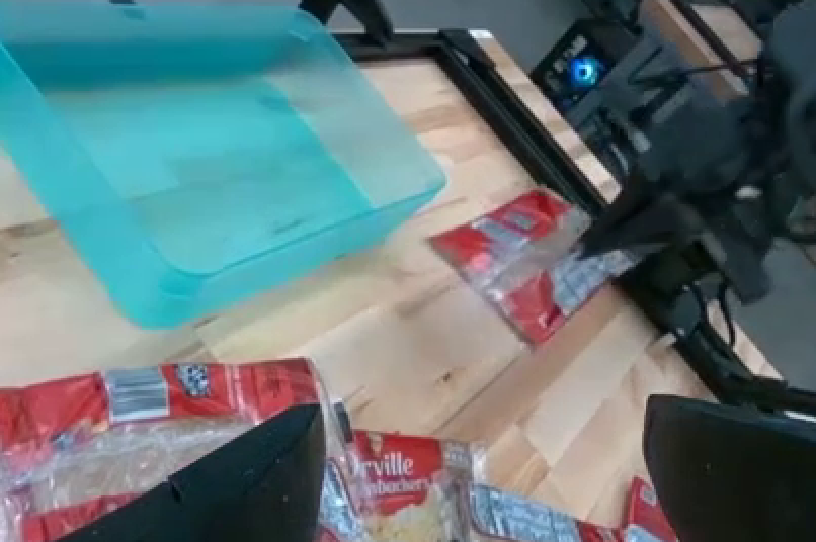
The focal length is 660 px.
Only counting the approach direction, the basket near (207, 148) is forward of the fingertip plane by 38.9cm.
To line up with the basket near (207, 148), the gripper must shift left.
